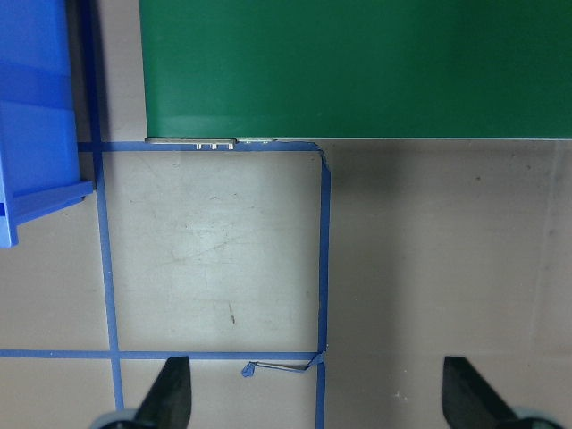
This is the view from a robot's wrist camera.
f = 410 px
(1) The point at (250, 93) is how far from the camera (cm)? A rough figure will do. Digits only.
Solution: 36
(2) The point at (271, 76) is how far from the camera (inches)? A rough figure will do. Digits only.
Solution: 14
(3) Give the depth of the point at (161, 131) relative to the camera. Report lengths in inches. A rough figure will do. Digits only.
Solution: 14
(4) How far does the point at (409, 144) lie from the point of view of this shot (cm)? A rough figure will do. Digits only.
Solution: 43
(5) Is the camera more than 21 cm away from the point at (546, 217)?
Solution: yep
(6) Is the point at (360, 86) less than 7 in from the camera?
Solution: nope
